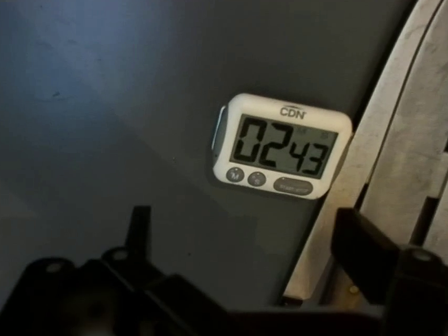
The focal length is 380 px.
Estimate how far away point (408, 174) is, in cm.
26.6
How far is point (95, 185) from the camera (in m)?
0.30
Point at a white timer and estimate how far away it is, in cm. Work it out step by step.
Location: (281, 139)
Edge pixels: (214, 134), (340, 159)
Apparent span = sqrt((340 - 214)^2 + (159 - 134)^2) = 128 px
Actual span ≈ 8.3 cm
Depth = focal length * actual span / apparent span = 380 * 8.3 / 128 = 24.6 cm
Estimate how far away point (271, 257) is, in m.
0.31
